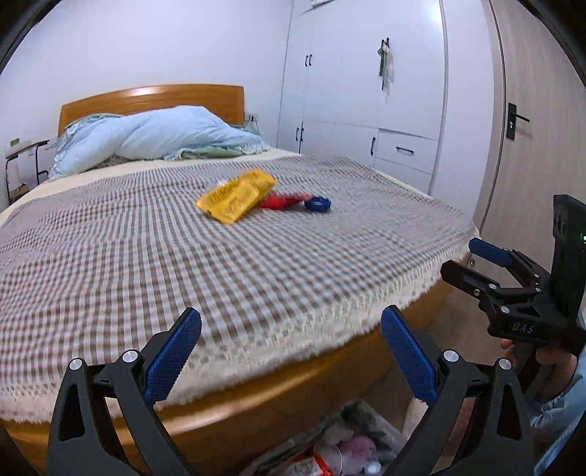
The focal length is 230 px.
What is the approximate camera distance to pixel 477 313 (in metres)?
0.791

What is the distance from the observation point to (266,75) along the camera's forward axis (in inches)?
71.50

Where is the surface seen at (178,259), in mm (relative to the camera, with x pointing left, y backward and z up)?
(121, -223, -15)

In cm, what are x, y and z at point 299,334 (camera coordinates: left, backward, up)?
(-0.8, -16.7, -6.9)

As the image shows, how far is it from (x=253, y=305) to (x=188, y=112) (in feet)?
4.315

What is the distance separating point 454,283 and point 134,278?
286 mm

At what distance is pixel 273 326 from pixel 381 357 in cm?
21.8

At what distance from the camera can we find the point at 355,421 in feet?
1.026

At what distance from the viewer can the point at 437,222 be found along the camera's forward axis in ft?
1.513

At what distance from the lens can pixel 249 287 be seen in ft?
0.643

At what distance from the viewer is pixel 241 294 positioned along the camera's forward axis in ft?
0.616

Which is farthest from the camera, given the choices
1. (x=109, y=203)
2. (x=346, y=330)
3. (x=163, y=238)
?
(x=109, y=203)

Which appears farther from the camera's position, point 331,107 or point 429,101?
point 331,107

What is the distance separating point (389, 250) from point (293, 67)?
2290 millimetres

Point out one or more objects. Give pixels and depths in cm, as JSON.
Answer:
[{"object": "red wrapper", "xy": [282, 202], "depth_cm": 41.8}, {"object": "yellow snack wrapper", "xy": [236, 197], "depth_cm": 38.3}]

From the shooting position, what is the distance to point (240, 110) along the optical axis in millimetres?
1808

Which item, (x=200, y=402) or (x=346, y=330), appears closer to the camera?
(x=200, y=402)

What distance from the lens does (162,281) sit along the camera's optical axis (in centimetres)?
19.0
